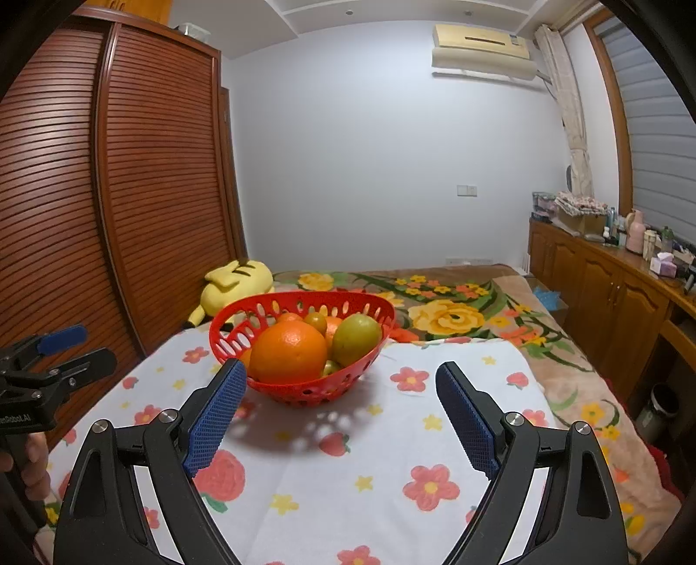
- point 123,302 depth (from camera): 68.5 cm.
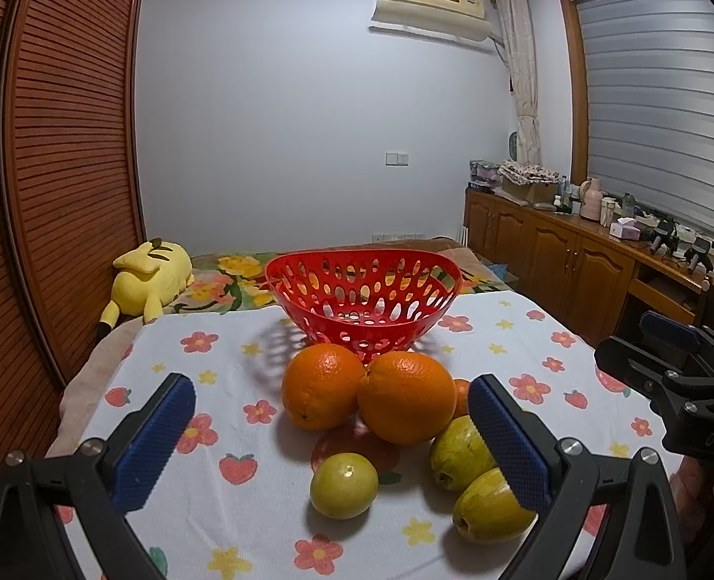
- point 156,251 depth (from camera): 100.5 cm.
